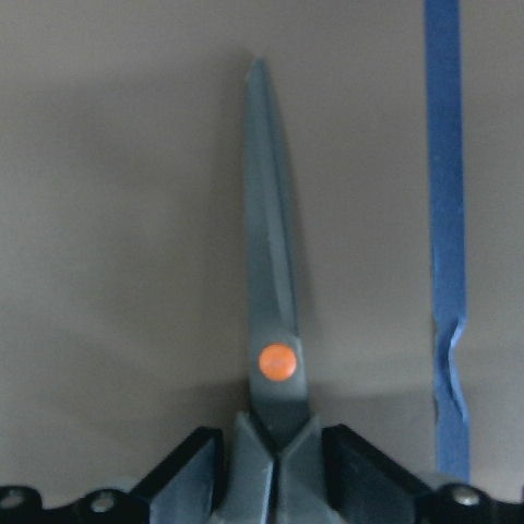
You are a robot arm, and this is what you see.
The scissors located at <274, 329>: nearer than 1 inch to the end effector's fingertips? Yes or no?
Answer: no
